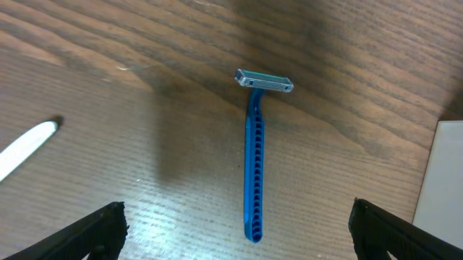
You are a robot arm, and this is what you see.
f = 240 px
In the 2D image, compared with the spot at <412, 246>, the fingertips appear higher.
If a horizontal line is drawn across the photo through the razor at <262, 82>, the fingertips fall below it.
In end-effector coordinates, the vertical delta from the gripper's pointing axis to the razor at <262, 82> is 0.035 metres up.
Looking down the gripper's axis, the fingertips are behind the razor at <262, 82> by 0.074 metres.
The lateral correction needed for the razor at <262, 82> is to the right.
